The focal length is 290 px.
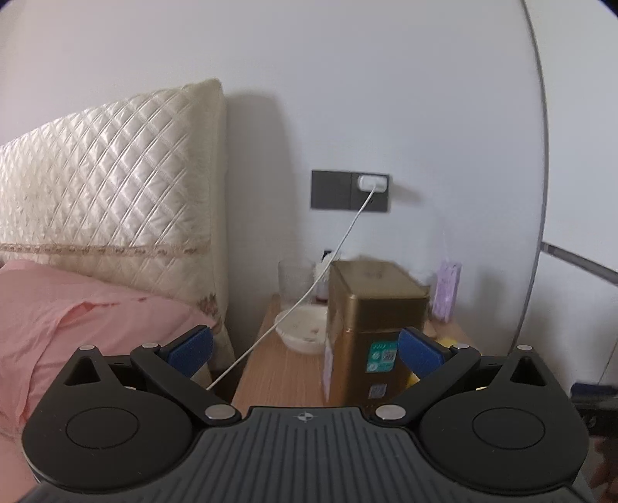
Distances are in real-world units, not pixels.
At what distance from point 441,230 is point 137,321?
24.88 inches

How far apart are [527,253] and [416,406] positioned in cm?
79.6

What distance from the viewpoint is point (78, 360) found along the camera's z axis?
0.224ft

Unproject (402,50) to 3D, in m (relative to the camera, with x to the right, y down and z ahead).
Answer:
(0.202, -0.470, 0.519)

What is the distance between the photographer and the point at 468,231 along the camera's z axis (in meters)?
0.624

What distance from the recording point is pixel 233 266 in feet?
2.141

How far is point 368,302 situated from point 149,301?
0.404 metres

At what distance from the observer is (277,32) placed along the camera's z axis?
0.516 metres

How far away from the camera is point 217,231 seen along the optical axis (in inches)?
22.41

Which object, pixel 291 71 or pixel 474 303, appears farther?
pixel 474 303

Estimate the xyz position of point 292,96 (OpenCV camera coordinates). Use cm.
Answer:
(-4.5, -34.4, 55.8)

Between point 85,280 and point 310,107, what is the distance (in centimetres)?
60.0

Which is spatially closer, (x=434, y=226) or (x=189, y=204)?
(x=189, y=204)

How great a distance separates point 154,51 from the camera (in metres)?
0.520

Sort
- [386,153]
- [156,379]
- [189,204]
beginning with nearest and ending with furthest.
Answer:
1. [156,379]
2. [189,204]
3. [386,153]

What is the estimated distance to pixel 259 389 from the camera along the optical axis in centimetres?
34.7

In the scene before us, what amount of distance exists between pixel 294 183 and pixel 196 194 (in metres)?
0.208

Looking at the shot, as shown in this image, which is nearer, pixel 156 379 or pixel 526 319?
pixel 156 379

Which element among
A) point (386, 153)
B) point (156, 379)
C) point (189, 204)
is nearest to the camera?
point (156, 379)

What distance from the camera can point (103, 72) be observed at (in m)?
0.526

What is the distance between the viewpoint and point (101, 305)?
0.350 meters

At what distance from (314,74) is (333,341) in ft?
1.803

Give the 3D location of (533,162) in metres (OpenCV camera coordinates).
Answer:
(0.572, -0.246, 0.571)
